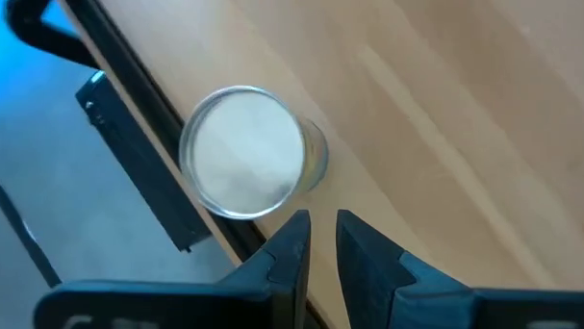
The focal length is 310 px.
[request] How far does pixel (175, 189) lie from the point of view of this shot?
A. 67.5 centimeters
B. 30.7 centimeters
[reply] A
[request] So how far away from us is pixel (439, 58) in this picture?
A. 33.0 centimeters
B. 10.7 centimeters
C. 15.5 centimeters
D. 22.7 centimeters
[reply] D
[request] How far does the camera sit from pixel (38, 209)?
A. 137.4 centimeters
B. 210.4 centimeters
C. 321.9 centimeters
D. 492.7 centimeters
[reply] A
